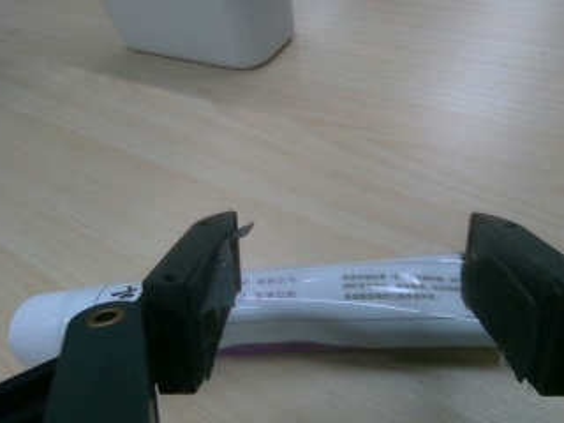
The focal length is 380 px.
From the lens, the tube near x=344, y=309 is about 12.9 centimetres away.
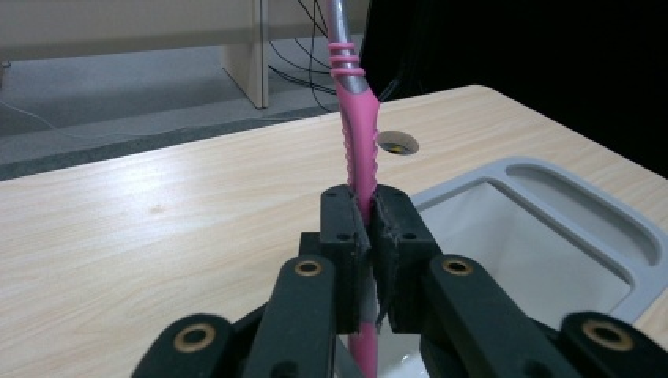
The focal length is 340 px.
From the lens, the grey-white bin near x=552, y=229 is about 14.7 centimetres away.
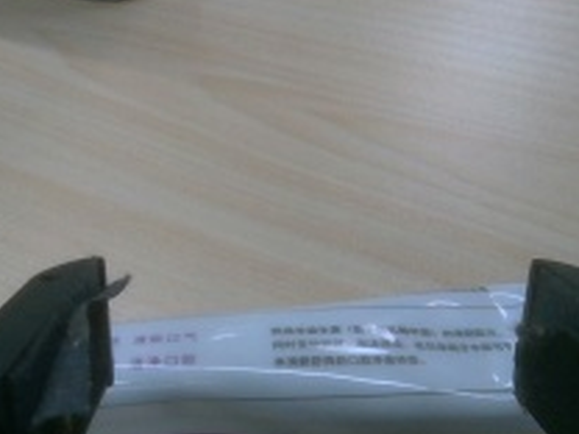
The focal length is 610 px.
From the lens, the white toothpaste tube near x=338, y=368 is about 12.9 centimetres away.
